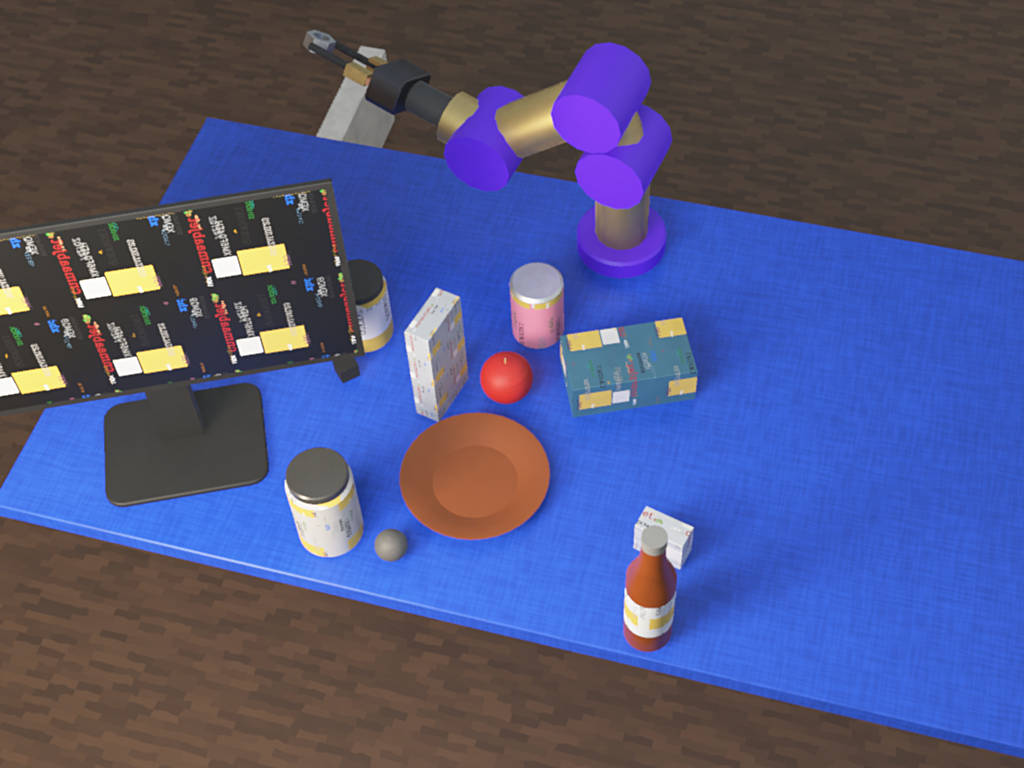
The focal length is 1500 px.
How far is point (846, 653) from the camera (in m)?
1.841
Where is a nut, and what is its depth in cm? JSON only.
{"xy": [319, 40], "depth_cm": 216.2}
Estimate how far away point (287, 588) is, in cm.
293.4
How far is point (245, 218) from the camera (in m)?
1.722
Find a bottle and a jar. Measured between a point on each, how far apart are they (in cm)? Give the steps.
Bottle: pixel (650, 593), depth ≈ 173.6 cm
Jar: pixel (324, 501), depth ≈ 184.0 cm
Gap across the image ≈ 40.3 cm
Depth gap = 184.0 - 173.6 = 10.4 cm
Distance = √(gap across the image² + depth gap²) = √(40.3² + 10.4²) = 41.6 cm
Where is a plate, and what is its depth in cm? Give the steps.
Location: (474, 476)
Edge pixels: (400, 476), (549, 476)
Size in the image = 549 - 400 = 149 px
True size ≈ 19.8 cm
Distance = focal length × true size / size in the image = 1500 × 19.8 / 149 = 199.3 cm
